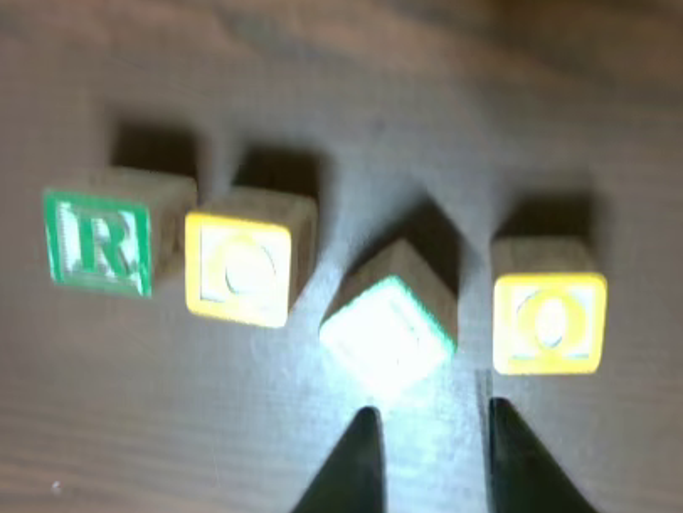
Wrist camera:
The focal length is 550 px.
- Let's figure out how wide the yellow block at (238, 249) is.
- 0.029 m.
